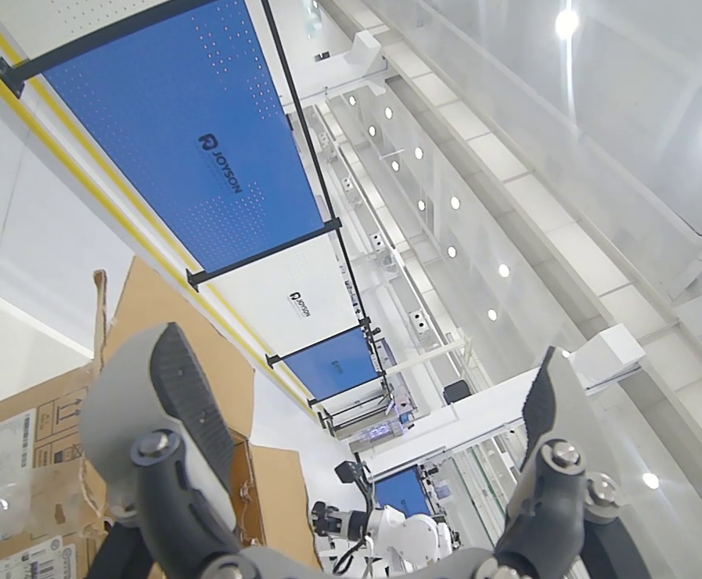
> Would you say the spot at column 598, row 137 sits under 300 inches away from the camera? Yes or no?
yes
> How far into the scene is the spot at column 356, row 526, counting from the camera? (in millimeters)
636 millimeters
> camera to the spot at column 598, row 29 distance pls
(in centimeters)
423.1 centimeters
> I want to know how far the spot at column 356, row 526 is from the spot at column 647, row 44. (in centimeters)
521.7 centimeters
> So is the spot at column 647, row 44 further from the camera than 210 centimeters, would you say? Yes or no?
yes
